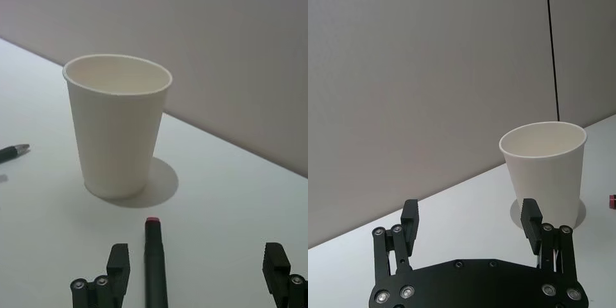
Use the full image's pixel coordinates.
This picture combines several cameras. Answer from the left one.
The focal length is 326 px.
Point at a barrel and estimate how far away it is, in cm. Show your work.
Pixel: (155, 276)
Endpoints: (144, 272), (165, 271)
Span in pixels = √((165 - 144)² + (272 - 271)²) = 21 px
True span ≈ 1.5 cm
Distance from the camera = focal length × true span / span in pixels = 326 × 1.5 / 21 = 23.3 cm
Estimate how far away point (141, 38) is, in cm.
44.9
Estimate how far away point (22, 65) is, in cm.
53.8
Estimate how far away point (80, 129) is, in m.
0.268
